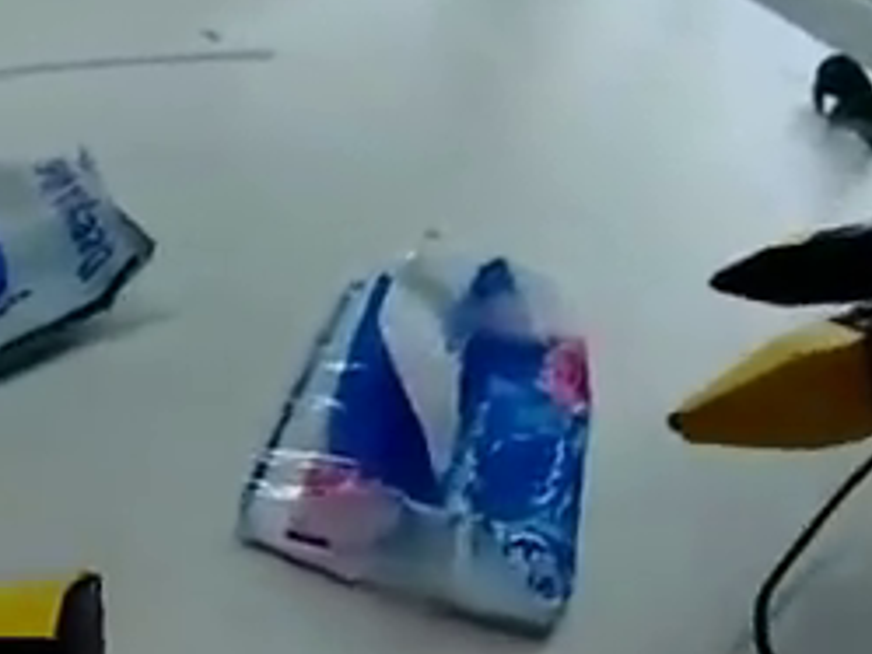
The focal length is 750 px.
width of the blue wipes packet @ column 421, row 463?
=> The width across the blue wipes packet @ column 421, row 463 works out to 11 cm.
